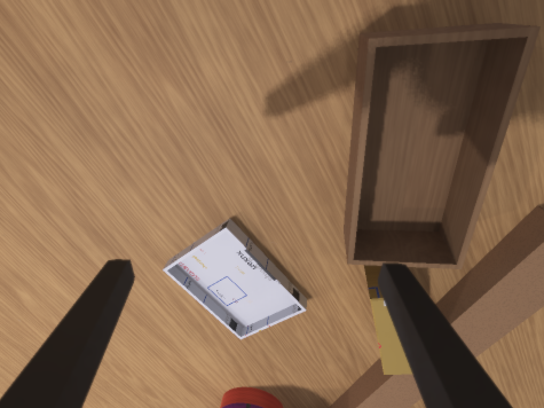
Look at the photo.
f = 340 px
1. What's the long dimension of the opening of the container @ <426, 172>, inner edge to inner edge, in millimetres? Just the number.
99
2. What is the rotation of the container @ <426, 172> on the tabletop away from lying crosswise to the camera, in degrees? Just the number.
87
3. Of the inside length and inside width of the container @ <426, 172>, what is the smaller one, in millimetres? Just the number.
49
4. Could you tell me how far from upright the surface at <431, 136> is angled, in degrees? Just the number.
90
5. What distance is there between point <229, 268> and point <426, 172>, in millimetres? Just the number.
134
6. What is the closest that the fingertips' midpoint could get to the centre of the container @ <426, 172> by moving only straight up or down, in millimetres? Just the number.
64
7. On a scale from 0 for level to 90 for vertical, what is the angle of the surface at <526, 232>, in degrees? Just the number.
90
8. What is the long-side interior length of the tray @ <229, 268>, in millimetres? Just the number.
78
